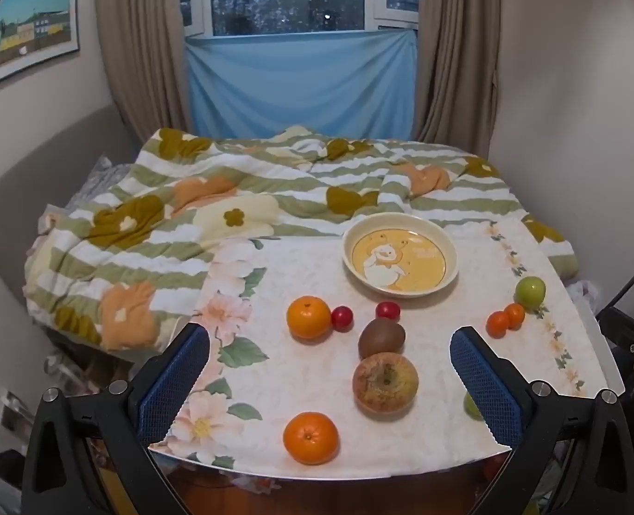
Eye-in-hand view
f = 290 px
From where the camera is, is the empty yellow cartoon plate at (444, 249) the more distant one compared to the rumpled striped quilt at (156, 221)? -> No.
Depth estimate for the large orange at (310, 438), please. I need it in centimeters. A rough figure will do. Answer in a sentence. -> From where the picture was taken, the large orange at (310, 438) is about 24 centimeters away.
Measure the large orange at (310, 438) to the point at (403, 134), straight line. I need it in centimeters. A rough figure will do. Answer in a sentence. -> The large orange at (310, 438) and the point at (403, 134) are 170 centimeters apart.
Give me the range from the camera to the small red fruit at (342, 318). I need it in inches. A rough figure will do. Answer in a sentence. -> Seen from the camera, the small red fruit at (342, 318) lies at a depth of 15 inches.
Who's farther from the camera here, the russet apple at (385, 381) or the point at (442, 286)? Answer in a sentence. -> Out of the russet apple at (385, 381) and the point at (442, 286), the one further from the camera is the point at (442, 286).
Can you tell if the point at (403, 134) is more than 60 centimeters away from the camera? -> Yes.
